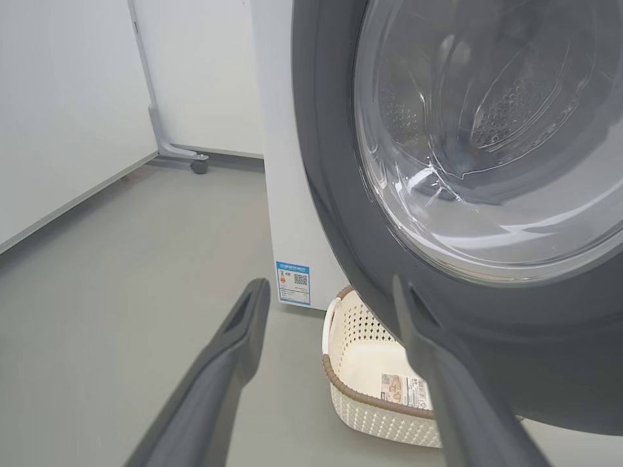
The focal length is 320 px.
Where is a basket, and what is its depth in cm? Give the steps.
Location: (376, 418)
Opposite edges: (326, 311), (410, 444)
Size in pixels = sqrt((410 - 326)^2 + (444 - 311)^2) = 157 px
Physical size ≈ 20.3 cm
Depth = focal length * physical size / size in pixels = 320 * 20.3 / 157 = 41.4 cm
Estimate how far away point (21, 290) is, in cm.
52.8
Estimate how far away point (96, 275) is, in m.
0.584
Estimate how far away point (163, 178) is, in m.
0.905
